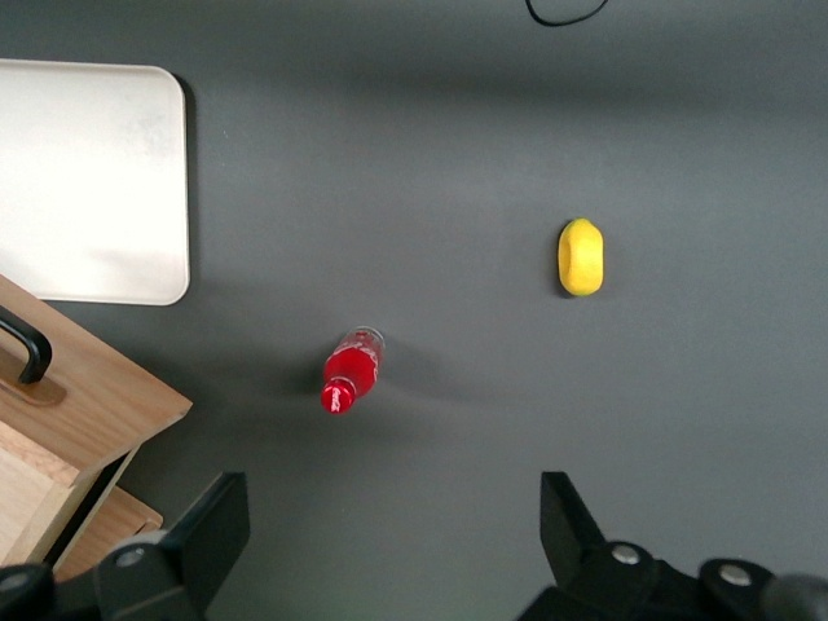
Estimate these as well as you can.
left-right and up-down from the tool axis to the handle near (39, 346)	left by 24.1 cm / up by 0.9 cm
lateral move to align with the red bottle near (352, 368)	left by 5.5 cm
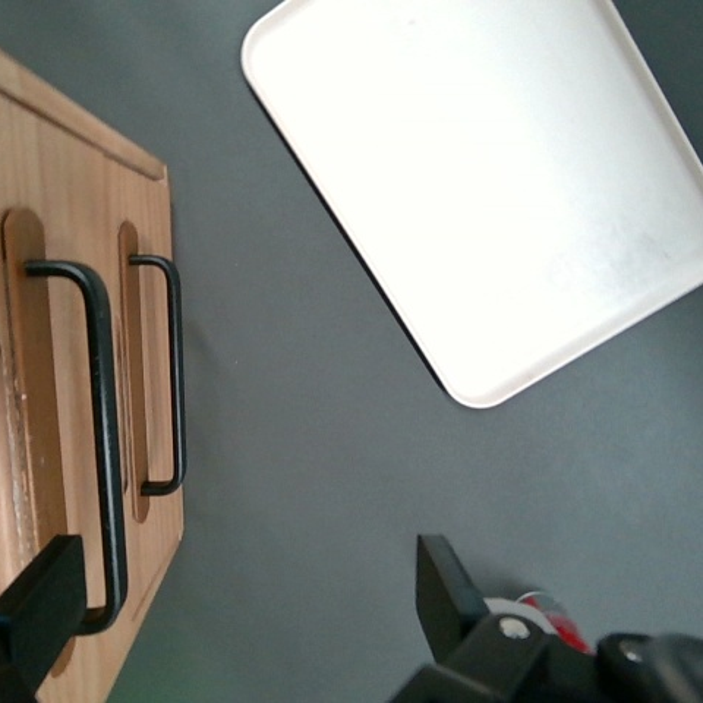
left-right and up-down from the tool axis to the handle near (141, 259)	left by 8.4 cm / up by 8.6 cm
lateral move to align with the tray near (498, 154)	right by 19.3 cm
